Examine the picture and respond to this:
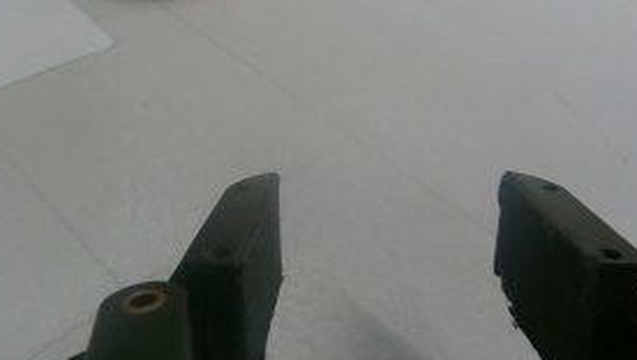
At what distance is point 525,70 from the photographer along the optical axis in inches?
8.70

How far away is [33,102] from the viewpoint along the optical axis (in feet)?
0.596

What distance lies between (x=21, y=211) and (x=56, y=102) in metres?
0.049

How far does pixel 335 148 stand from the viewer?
178mm

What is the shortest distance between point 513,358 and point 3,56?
20.8 centimetres

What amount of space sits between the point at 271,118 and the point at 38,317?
3.80 inches

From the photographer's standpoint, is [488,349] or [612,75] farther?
[612,75]

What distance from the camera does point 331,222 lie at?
155mm

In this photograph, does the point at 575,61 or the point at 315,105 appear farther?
the point at 575,61

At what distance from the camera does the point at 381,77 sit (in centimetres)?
20.9

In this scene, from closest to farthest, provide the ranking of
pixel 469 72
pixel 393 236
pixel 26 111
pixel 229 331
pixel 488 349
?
pixel 229 331, pixel 488 349, pixel 393 236, pixel 26 111, pixel 469 72

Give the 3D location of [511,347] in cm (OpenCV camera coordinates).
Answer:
(5.2, 4.5, 13.1)

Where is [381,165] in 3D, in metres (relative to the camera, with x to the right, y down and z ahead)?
(0.022, -0.005, 0.174)

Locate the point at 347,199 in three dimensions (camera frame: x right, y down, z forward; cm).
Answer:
(1.0, 0.6, 16.2)

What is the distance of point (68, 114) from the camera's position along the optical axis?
0.587 feet

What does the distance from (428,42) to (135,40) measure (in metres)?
0.127

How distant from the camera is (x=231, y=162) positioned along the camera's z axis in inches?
6.67

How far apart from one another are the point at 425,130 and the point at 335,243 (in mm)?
64

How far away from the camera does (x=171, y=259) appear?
143 mm

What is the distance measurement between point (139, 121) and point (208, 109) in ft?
0.079

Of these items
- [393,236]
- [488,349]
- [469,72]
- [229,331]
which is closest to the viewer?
[229,331]

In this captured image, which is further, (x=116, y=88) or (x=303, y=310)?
(x=116, y=88)

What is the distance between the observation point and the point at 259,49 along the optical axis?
0.704 ft
